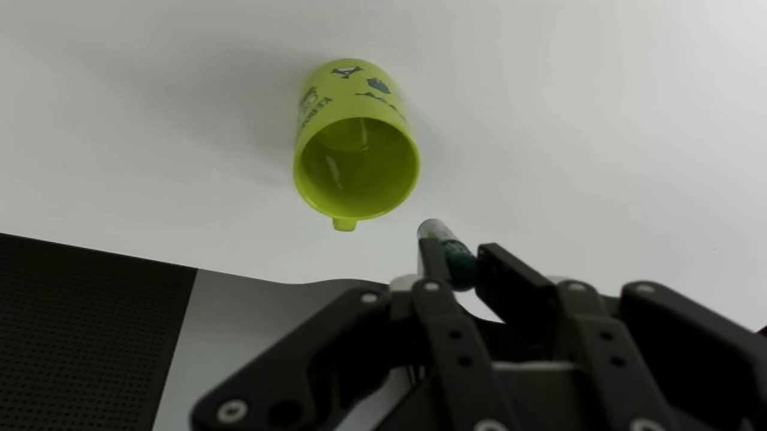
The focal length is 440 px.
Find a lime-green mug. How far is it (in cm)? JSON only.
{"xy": [353, 101], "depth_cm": 28.0}
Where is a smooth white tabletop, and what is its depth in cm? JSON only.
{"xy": [568, 149], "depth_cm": 42.0}
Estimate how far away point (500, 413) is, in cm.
7.3
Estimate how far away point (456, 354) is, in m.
0.09
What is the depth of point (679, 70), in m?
0.38
